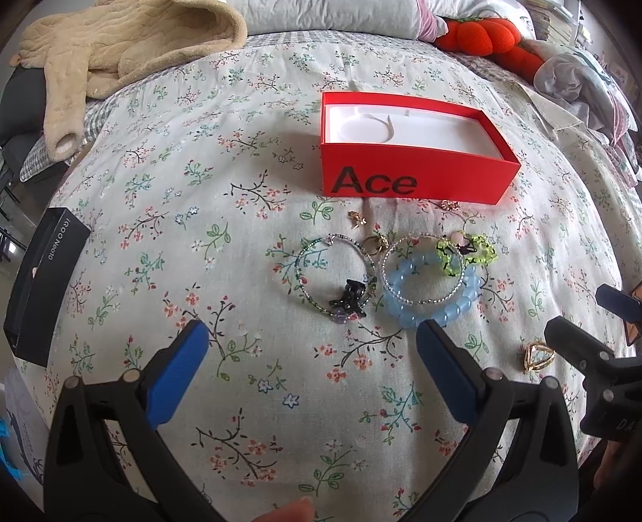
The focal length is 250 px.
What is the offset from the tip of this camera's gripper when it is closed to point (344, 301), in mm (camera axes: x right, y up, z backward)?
(23, 3, -29)

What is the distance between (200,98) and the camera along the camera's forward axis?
1.183ft

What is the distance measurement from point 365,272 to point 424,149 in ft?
0.33

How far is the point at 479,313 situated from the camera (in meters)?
0.14

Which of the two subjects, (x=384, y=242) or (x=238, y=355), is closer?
(x=238, y=355)

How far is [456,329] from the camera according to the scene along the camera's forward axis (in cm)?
13.8

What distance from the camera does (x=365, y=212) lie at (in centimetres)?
20.0

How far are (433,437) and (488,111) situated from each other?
1.662ft

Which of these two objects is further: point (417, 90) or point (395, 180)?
point (417, 90)

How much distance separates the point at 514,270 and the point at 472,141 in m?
0.12

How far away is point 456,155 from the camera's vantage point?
153 mm

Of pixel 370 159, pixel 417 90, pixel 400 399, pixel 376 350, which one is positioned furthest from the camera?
pixel 417 90

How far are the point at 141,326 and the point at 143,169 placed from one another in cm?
19.6

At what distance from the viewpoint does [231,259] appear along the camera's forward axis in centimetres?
18.2

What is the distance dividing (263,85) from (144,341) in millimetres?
413

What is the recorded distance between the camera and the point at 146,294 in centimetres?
16.4

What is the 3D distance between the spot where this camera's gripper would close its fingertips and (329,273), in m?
0.05

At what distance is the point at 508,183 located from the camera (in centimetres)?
16.5

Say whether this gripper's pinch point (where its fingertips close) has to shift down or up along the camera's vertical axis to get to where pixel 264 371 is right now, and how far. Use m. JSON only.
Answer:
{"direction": "down", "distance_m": 0.038}

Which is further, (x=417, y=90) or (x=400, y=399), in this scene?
(x=417, y=90)

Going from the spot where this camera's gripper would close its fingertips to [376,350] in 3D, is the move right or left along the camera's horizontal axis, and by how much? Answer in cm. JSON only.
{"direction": "right", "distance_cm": 4.3}

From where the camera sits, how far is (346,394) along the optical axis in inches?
5.06

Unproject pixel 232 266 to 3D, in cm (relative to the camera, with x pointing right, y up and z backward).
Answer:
(-5.8, -1.0, -17.9)

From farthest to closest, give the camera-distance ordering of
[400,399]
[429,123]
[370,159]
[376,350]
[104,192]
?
[104,192]
[429,123]
[370,159]
[376,350]
[400,399]

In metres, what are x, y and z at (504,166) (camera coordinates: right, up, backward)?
(0.163, 0.072, -0.150)

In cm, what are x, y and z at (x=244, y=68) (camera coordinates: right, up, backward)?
(-12.1, 33.9, -35.0)

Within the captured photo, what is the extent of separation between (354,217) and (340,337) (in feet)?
0.32
